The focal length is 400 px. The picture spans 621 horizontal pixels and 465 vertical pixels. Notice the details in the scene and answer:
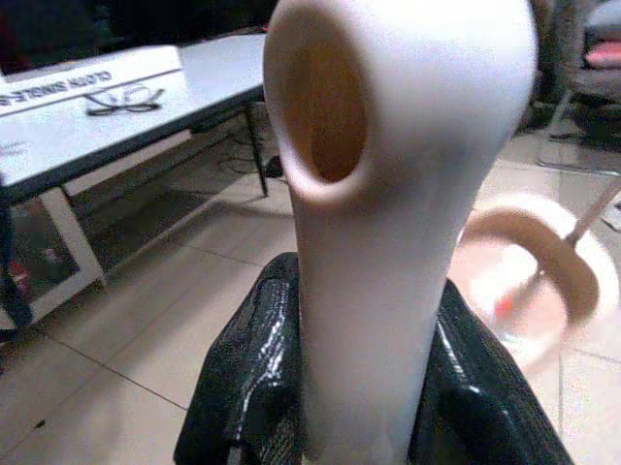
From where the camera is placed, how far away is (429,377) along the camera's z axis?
6.0 centimetres

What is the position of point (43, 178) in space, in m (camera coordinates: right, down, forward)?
(-0.306, -0.060, 0.450)

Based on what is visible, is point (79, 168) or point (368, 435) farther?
point (79, 168)

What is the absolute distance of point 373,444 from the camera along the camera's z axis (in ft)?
0.21

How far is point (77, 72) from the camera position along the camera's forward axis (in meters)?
0.80

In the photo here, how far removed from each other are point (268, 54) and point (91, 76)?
0.92m

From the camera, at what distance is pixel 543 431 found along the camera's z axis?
2.17 inches

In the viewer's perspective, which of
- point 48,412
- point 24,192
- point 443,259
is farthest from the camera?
point 48,412

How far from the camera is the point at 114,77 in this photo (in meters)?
0.84

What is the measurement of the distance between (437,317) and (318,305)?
0.02 metres

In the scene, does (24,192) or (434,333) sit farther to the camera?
(24,192)

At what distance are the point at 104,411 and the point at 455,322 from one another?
3.485 feet

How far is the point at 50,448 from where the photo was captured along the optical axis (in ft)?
2.81

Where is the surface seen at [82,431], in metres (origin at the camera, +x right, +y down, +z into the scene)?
(-0.507, 0.444, 0.876)

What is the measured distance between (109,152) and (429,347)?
0.54 meters

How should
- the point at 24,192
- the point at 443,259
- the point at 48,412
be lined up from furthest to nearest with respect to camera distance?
the point at 48,412
the point at 24,192
the point at 443,259

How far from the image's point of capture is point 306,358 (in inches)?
2.58

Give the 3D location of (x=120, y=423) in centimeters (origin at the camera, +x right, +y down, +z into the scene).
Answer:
(-42.5, 42.9, 88.0)

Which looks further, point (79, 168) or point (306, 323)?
point (79, 168)

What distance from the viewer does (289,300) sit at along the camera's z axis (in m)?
0.07

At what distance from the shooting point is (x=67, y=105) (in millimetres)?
755

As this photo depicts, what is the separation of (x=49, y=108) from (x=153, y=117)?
12.02 inches
